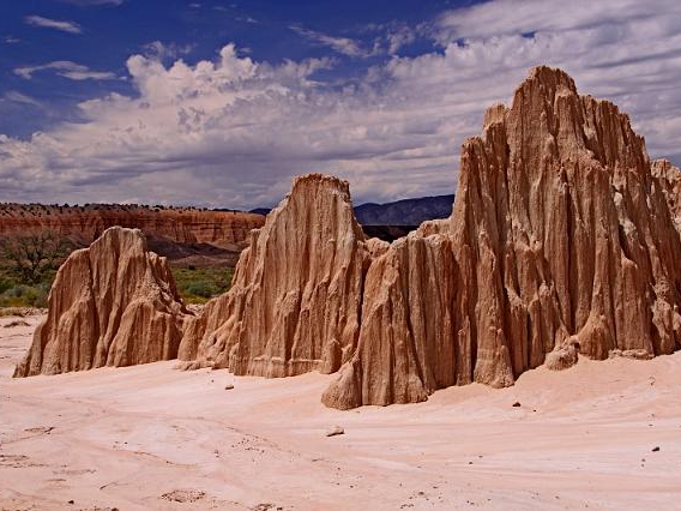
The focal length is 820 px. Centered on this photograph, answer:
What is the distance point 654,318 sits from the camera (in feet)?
62.1

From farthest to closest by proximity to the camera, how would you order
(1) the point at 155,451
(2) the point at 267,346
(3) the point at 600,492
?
(2) the point at 267,346, (1) the point at 155,451, (3) the point at 600,492

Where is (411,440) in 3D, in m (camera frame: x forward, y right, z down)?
(14.86, 1.29, 3.35)

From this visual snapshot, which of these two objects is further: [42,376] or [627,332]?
[42,376]

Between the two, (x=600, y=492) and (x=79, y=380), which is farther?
(x=79, y=380)

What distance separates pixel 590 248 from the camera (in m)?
18.9

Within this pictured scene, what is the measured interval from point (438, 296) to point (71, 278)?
12875 millimetres

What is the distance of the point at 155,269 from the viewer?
26625 mm

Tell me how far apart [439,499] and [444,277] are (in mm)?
7852

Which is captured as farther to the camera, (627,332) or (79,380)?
(79,380)

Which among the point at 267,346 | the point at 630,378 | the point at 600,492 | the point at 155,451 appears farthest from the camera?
the point at 267,346

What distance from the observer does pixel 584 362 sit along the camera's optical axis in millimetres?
18040

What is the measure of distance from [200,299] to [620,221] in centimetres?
3309

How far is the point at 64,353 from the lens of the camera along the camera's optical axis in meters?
24.9

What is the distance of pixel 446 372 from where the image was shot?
17962 mm

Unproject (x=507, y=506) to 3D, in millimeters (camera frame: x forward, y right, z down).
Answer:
(10642, 2168, 3256)

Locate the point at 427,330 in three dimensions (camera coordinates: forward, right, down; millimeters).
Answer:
(17950, 1899, 1637)

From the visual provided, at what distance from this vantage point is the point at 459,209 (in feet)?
61.9

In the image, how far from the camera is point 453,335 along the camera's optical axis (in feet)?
59.5

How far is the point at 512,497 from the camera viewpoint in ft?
36.4

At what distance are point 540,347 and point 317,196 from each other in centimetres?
733

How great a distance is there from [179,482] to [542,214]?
35.3 ft

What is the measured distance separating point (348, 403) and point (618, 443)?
5.71 meters
